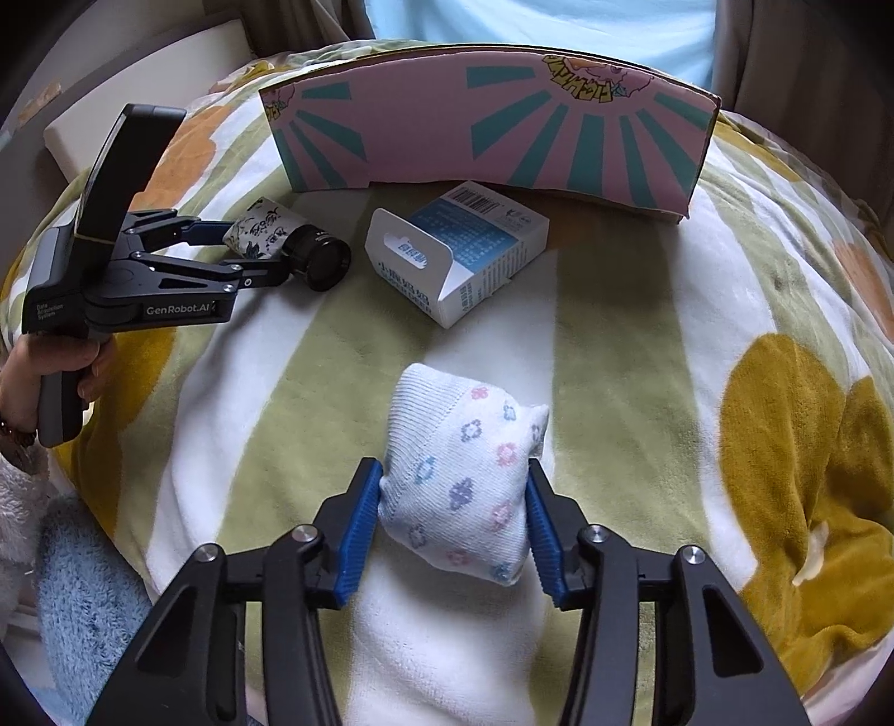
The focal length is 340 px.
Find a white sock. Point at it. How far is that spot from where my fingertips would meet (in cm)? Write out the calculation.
Where the fingertips would meet: pixel (450, 476), depth ≈ 12.9 cm
White sock: pixel (461, 439), depth ≈ 10.5 cm
Ahead = object depth - fingertip depth = 10.5 - 12.9 = -2.4 cm
Right of the fingertips ≈ 0.3 cm
Down from the fingertips ≈ -1.9 cm
Distance = √(ahead² + right² + down²) = √((-2.4)² + 0.3² + (-1.9)²) = 3.1 cm
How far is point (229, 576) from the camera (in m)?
0.06
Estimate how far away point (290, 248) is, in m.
0.18
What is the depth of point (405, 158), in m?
0.20
